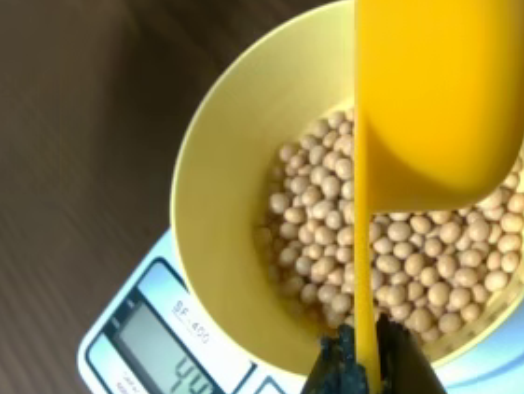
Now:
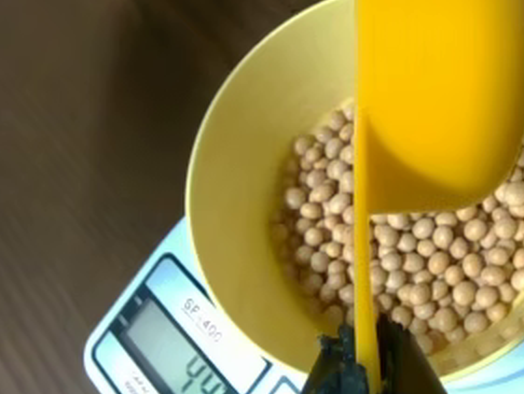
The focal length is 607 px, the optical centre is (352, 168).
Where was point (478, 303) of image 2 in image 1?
[452, 304]
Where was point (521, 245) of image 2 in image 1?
[494, 248]
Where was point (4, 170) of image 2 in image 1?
[5, 178]
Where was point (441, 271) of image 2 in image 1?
[416, 273]
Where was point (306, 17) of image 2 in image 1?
[296, 25]
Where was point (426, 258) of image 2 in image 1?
[402, 260]
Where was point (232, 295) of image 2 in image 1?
[216, 298]
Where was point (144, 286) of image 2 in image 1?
[136, 290]
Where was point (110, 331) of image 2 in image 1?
[103, 333]
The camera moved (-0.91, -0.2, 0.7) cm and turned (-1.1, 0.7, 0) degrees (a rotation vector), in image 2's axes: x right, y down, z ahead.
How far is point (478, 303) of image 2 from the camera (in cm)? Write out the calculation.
Same point in image 1: (452, 304)
Lens distortion: small
Without the rotation = (452, 304) rotated by (1.1, -0.7, 0) degrees = (444, 292)
Shift in x = 444 - 478 = -34 px
Pixels from centre = 444 - 352 = 92 px
Depth = (focal length * move right - pixels from centre * move ahead) / shift = (607 * (-0.91) - 92 * 0.7) / (-34) = (-552.37 - 64.4) / (-34) = -616.77 / (-34) = 18.1 cm
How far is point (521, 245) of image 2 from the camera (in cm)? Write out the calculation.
Same point in image 1: (494, 248)
Lens distortion: small
Without the rotation = (494, 248) rotated by (1.1, -0.7, 0) degrees = (486, 236)
Shift in x = 486 - 521 = -35 px
Pixels from centre = 486 - 352 = 134 px
Depth = (focal length * move right - pixels from centre * move ahead) / shift = (607 * (-0.91) - 134 * 0.7) / (-35) = (-552.37 - 93.8) / (-35) = -646.17 / (-35) = 18.5 cm
